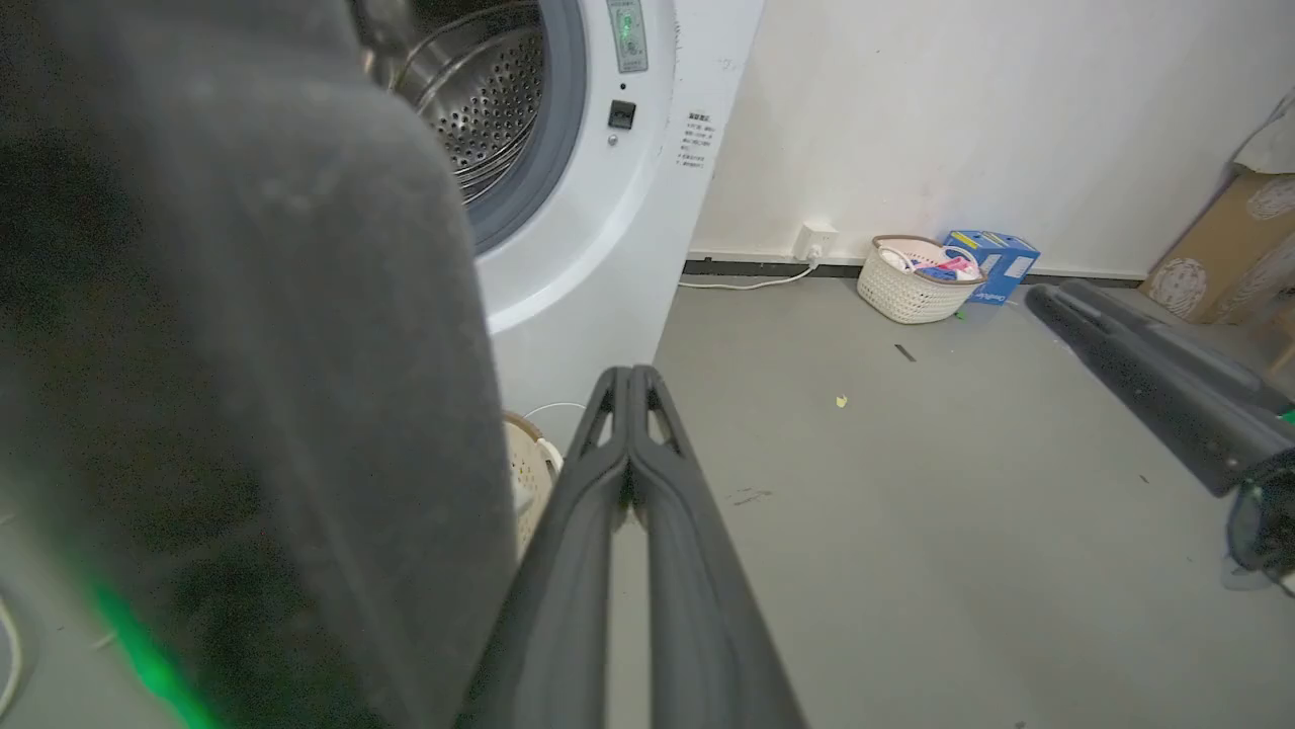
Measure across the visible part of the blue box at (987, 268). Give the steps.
True span ≈ 21.5 cm
Endpoints: (981, 301), (994, 233)
Span in pixels = √((994 - 981)² + (301 - 233)²) = 69 px
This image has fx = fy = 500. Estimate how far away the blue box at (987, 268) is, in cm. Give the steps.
Depth = focal length × true span / span in pixels = 500 × 21.5 / 69 = 155.8 cm
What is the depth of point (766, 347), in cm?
108.7
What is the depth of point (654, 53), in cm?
39.9
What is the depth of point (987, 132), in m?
1.239
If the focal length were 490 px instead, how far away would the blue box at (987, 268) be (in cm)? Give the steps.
Depth = focal length × true span / span in pixels = 490 × 21.5 / 69 = 152.7 cm
